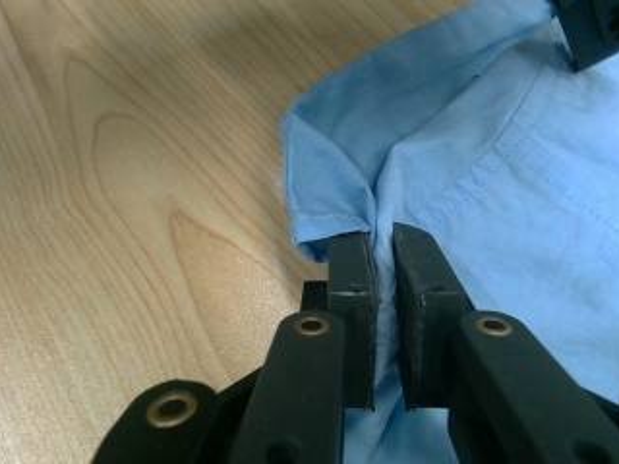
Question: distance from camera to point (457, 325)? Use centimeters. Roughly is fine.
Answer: 7 cm

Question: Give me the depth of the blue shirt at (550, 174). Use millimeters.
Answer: 110 mm

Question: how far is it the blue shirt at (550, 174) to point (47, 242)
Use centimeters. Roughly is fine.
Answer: 14 cm

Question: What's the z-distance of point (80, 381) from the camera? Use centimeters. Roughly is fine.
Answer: 10 cm

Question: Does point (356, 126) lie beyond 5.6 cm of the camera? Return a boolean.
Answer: true

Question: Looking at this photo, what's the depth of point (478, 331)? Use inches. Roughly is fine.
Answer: 3 in

